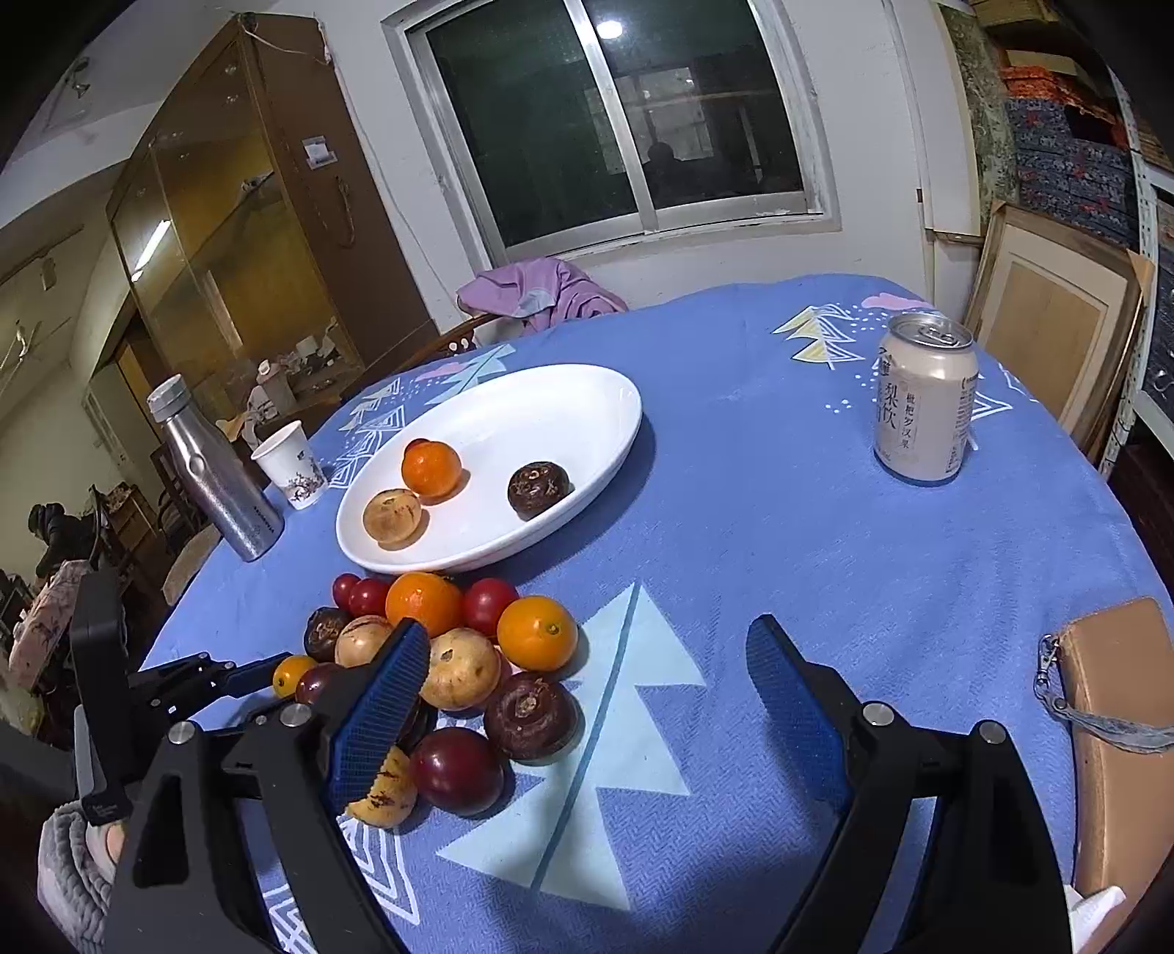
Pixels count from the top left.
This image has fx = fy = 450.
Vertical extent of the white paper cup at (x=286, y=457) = 8 centimetres
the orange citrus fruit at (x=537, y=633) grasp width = 4 centimetres
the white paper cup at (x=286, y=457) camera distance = 41 centimetres
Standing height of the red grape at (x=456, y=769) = 3 centimetres
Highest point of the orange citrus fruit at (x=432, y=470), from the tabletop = 5 centimetres
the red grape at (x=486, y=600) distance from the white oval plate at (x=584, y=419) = 19 centimetres
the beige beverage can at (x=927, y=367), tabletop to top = 9 centimetres
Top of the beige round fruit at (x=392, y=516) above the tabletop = 4 centimetres
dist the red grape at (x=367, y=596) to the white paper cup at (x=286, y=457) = 26 centimetres
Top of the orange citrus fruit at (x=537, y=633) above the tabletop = 3 centimetres
